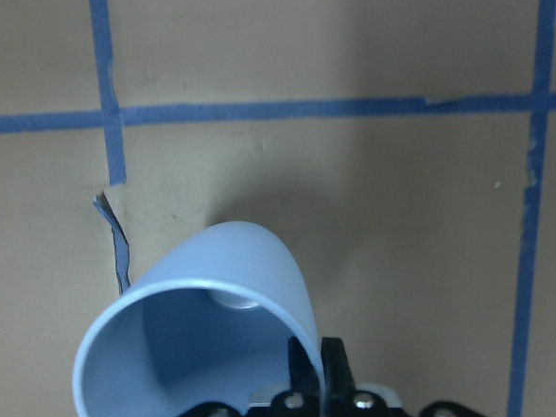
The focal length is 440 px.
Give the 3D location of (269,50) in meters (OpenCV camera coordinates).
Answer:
(-0.004, -0.086, 0.238)

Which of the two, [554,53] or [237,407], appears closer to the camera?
[237,407]

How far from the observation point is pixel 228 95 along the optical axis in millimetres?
243

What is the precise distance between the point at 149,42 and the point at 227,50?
0.042 m

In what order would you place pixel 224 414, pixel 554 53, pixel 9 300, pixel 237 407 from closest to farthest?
pixel 224 414 → pixel 237 407 → pixel 554 53 → pixel 9 300

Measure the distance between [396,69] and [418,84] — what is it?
15 millimetres

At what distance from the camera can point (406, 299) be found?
0.864 ft

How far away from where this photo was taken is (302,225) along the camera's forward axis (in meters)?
0.256

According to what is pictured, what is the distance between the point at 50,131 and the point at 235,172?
107 millimetres

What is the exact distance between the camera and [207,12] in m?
0.235

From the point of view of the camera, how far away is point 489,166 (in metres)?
0.248

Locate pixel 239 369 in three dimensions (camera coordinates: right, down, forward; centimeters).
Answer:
(-1.7, 7.0, 19.1)

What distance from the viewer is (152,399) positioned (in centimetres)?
16.7

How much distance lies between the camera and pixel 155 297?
0.192m

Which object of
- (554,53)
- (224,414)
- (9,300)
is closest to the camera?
(224,414)

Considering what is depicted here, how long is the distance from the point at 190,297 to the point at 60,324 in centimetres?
10.6

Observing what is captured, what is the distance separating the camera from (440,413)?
0.105 m

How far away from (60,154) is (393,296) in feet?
0.693

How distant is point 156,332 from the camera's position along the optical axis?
0.616 feet

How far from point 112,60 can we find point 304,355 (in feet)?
0.620

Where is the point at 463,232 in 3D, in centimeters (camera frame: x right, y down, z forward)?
(10.8, 1.4, 25.5)

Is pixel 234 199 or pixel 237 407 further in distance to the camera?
pixel 234 199
